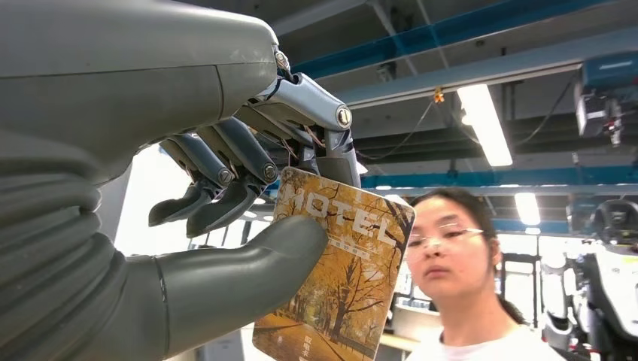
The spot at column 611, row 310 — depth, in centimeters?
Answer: It's about 130.3 cm away.
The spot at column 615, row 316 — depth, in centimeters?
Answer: It's about 128.9 cm away.
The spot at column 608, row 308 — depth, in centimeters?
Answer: It's about 131.0 cm away.
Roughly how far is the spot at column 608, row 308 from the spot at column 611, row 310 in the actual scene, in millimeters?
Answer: About 11 mm apart.
